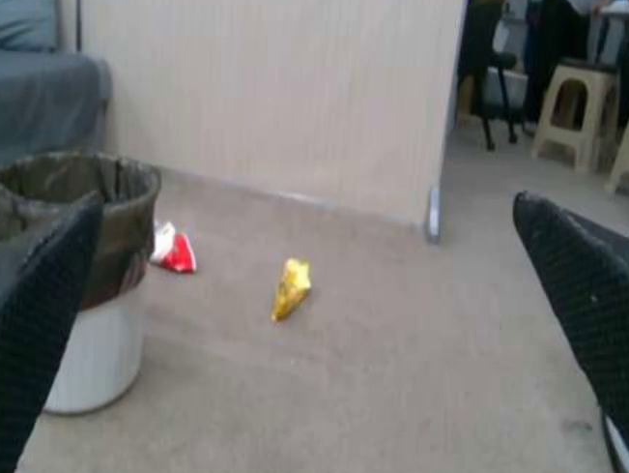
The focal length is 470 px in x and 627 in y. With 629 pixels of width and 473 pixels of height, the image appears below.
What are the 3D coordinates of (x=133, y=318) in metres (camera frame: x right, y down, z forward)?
(-0.286, 0.098, 0.723)

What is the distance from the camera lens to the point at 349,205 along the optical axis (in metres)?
1.73

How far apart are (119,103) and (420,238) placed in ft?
3.87

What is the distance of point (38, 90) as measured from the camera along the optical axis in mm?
1289

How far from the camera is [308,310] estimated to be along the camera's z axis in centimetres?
106.4

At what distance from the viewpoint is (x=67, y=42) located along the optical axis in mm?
1704

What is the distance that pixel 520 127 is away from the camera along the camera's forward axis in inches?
150.54

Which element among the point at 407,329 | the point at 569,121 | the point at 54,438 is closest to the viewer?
the point at 54,438

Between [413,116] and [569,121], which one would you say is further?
[569,121]

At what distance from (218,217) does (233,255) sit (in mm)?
238

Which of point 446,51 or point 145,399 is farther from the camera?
point 446,51

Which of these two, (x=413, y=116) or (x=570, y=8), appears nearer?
(x=413, y=116)

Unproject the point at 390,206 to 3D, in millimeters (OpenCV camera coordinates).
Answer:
(266, -82, 1707)

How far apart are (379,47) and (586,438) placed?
1.05 metres

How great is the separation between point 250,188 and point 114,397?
1.09m

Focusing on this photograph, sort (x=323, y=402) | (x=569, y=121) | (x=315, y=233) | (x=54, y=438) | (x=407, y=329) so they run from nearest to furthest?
(x=54, y=438) → (x=323, y=402) → (x=407, y=329) → (x=315, y=233) → (x=569, y=121)

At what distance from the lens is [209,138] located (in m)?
1.73

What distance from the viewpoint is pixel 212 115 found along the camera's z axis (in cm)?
170.5

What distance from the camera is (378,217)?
168.9cm

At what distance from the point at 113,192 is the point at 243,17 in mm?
942

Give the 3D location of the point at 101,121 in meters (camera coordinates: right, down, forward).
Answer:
(-0.833, -0.336, 1.748)

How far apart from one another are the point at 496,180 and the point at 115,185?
2109mm

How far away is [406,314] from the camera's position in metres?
1.12
